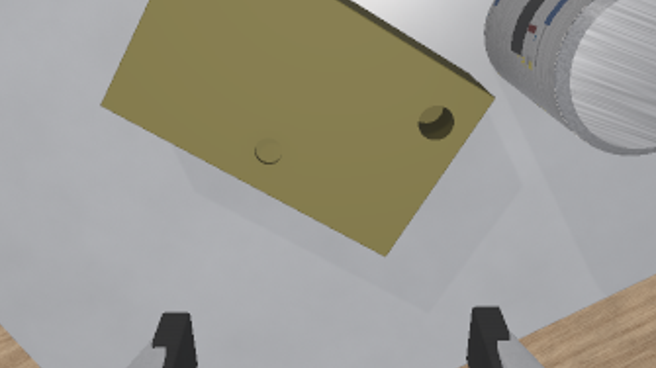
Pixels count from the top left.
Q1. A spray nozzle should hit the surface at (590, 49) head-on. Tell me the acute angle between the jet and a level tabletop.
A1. ~89 degrees

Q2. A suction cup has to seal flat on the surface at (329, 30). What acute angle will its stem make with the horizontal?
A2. ~90 degrees

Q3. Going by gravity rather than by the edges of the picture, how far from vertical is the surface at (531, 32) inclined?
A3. ~0 degrees

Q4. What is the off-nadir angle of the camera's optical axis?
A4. ~21 degrees

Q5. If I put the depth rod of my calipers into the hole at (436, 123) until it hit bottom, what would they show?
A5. ~0.03 meters

